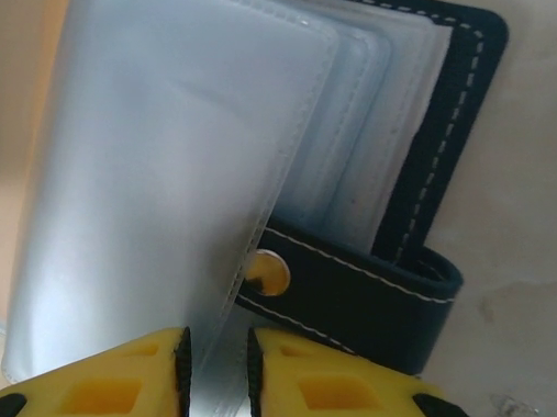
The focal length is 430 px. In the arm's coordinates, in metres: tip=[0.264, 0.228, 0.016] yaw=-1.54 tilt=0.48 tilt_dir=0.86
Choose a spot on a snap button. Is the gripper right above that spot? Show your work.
Snap button: pixel (267, 273)
Where the gripper would land: (220, 348)
Offset right in the picture ≈ 0.013 m
Offset up in the picture ≈ 0.021 m
Picture right, in the arm's axes = (cos(yaw), sin(yaw)) = (cos(-1.54), sin(-1.54)) = (0.031, -1.000)
Picture up, in the arm's axes = (-sin(yaw), cos(yaw)) = (1.000, 0.031)
Move = offset right * picture right + offset up * picture up = 0.013 * (0.031, -1.000) + 0.021 * (1.000, 0.031) = (0.021, -0.012) m
New position = tip + move = (0.264, 0.228) + (0.021, -0.012) = (0.285, 0.216) m
Length of the move = sqrt(0.021^2 + (-0.012)^2) = 0.024 m
Lined up (within 0.02 m)? 0.024 >= 0.02, so no
